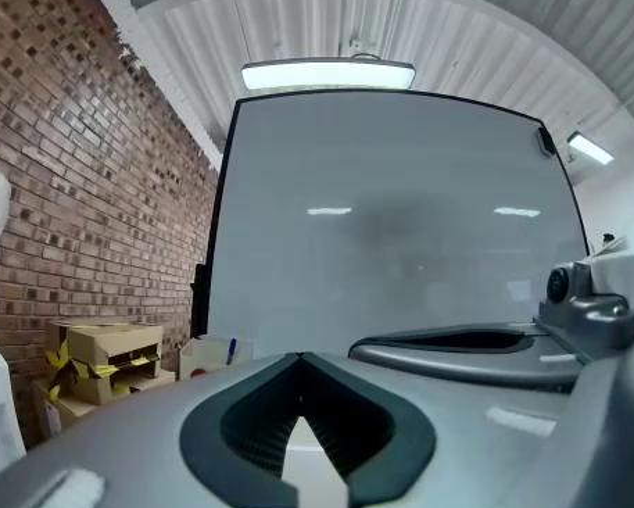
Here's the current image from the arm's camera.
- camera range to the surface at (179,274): 58.8 inches
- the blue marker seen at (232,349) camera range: 12.5 inches
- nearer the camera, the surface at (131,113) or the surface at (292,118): the surface at (292,118)
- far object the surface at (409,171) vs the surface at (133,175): the surface at (133,175)
